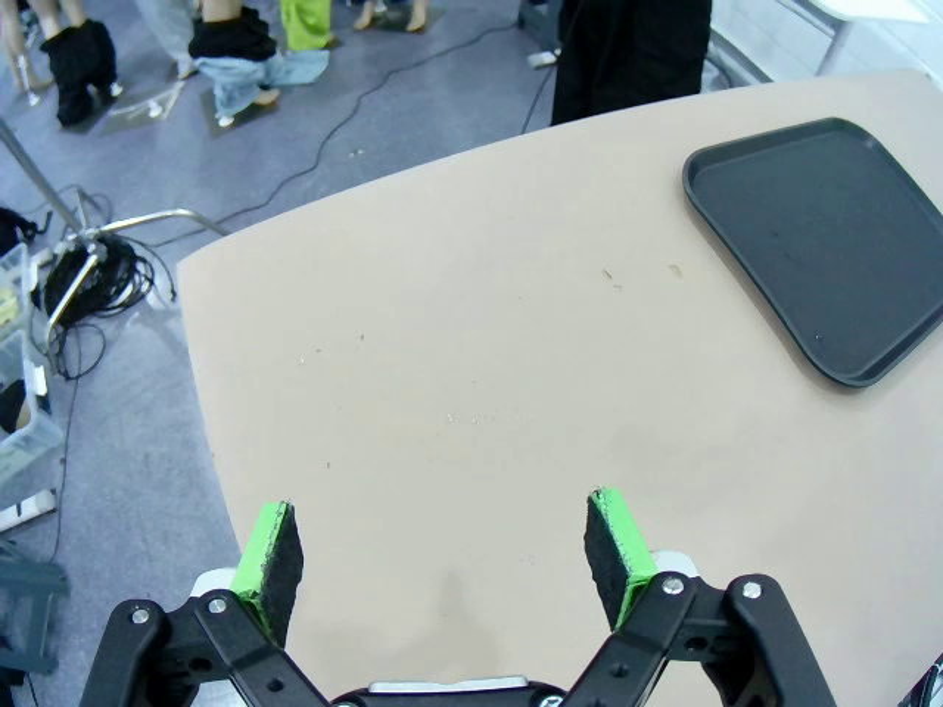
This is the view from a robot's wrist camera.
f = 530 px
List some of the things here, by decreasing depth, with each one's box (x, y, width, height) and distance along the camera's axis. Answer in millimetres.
white power strip: [527, 50, 33, 19], 1884 mm
black cable bundle: [41, 234, 136, 146], 1434 mm
clear plastic bin: [0, 243, 32, 97], 1363 mm
metal tripod stand: [0, 118, 228, 225], 1288 mm
clear plastic bin: [0, 330, 63, 155], 1222 mm
black plastic tray: [684, 118, 259, 269], 406 mm

